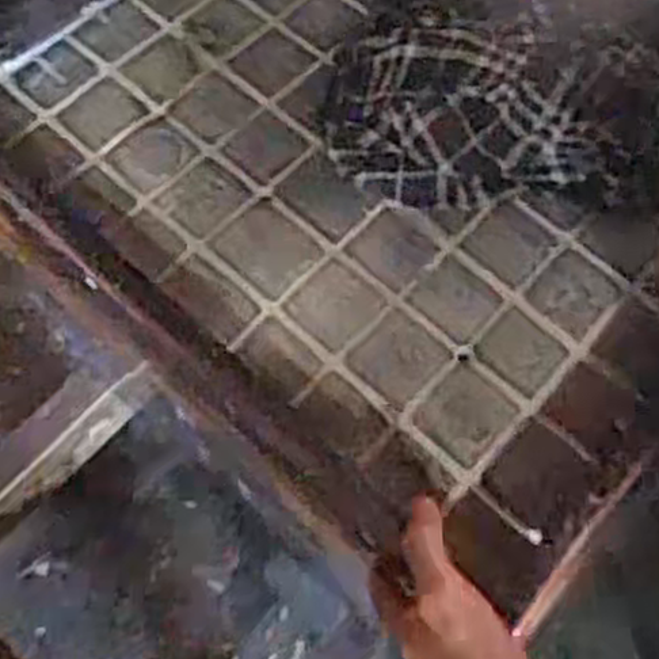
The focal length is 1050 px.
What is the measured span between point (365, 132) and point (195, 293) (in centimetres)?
16.7

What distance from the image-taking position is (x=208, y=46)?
0.825 meters

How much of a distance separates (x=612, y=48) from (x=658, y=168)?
107 millimetres

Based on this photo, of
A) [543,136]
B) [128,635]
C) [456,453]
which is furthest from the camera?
[128,635]

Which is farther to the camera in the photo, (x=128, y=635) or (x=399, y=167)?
(x=128, y=635)

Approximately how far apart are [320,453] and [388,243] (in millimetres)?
155

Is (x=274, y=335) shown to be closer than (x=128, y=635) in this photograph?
Yes

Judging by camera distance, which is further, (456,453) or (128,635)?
(128,635)

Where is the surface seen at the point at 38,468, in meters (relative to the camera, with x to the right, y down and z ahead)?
(-0.280, 0.129, 1.101)

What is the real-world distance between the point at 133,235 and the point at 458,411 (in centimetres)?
25.8

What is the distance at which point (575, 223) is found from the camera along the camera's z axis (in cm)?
73.1

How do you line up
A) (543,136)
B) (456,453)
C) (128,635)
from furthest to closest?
(128,635) > (543,136) > (456,453)

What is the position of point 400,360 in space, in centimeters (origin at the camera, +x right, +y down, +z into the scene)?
(4.8, 1.8, 70.5)

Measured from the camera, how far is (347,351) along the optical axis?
27.89 inches

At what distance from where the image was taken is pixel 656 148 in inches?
28.84

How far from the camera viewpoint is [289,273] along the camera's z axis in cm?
73.5

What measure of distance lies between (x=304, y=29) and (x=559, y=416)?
14.58 inches

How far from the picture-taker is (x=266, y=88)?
79.9 centimetres

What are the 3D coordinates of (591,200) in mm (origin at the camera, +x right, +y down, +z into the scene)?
(188, -92, 733)

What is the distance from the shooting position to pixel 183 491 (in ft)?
4.740

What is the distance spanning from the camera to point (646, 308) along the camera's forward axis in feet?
2.305

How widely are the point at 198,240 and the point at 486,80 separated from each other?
23.8cm

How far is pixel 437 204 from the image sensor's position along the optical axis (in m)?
0.742
